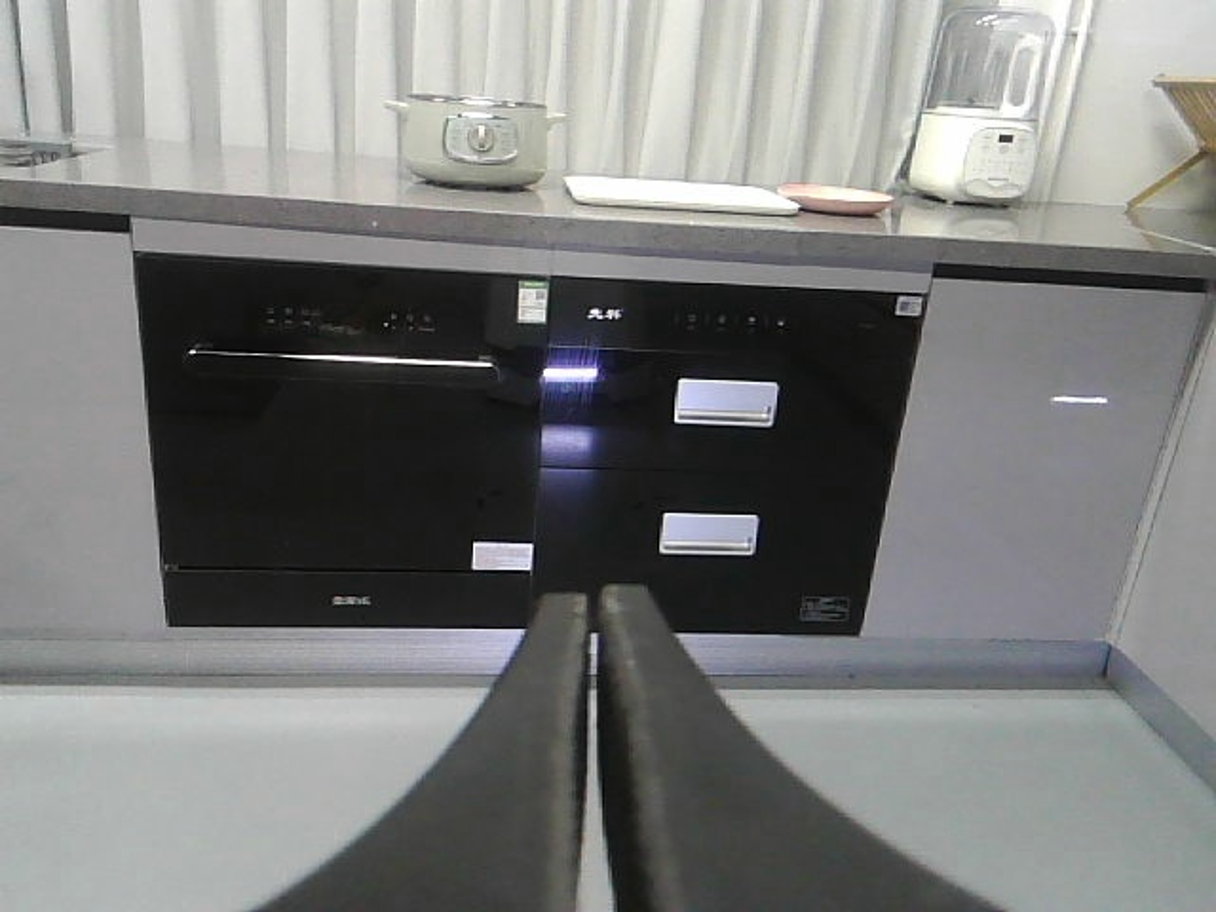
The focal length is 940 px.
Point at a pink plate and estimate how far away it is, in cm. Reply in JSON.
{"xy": [835, 196], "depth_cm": 167.1}
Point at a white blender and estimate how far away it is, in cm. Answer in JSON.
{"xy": [981, 103], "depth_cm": 185.4}
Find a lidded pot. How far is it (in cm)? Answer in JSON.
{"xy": [477, 139], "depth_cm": 148.0}
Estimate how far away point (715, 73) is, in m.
1.923
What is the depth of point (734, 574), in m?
1.612
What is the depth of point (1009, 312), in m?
1.471
